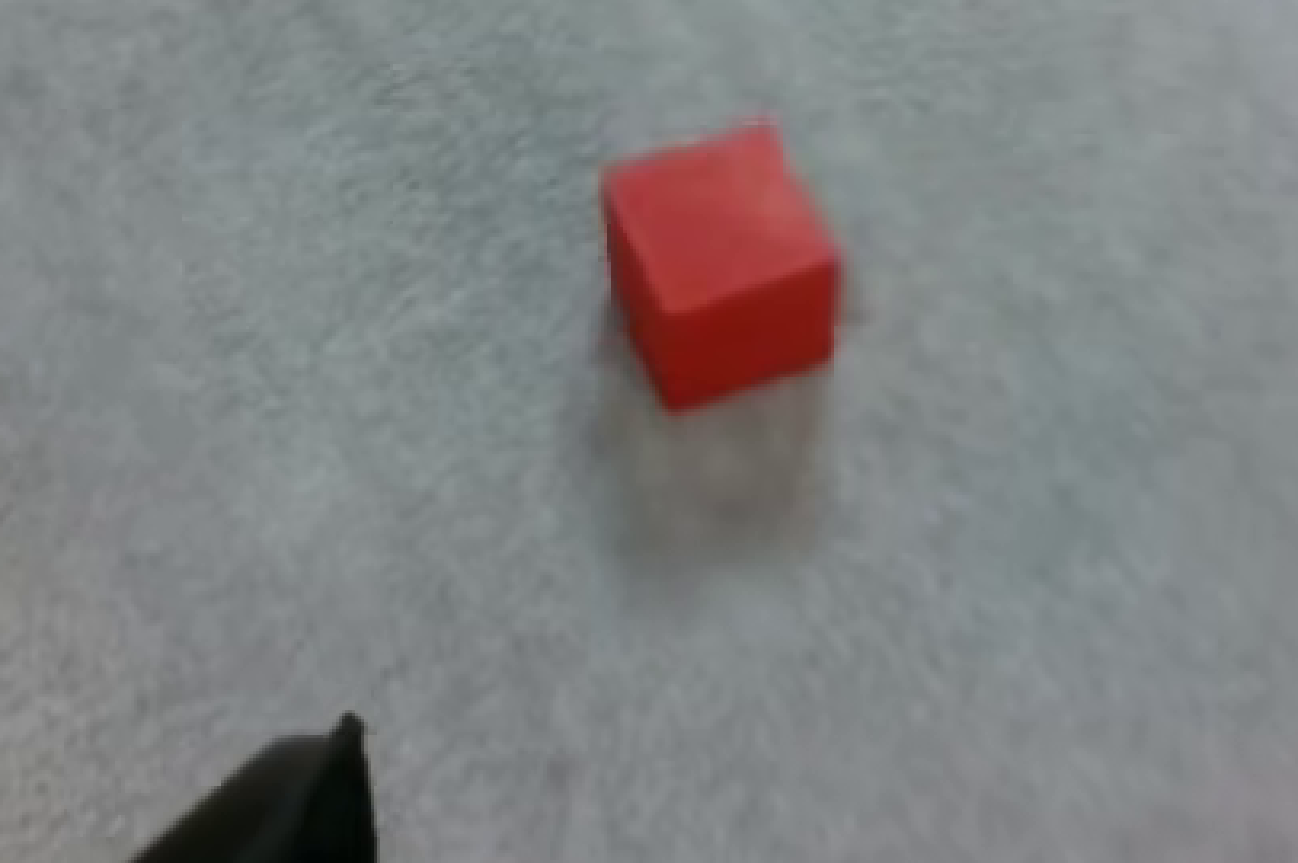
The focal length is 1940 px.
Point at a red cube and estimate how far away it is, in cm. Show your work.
Pixel: (724, 257)
Opposite edges: (684, 149), (762, 382)
Size in the image = √((762 − 684)² + (382 − 149)²) = 246 px
Actual size ≈ 5.3 cm
Distance = focal length × actual size ÷ size in the image = 1940 × 5.3 ÷ 246 = 41.8 cm
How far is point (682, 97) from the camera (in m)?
0.469
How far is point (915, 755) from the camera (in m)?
0.377
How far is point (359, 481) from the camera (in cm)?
40.4
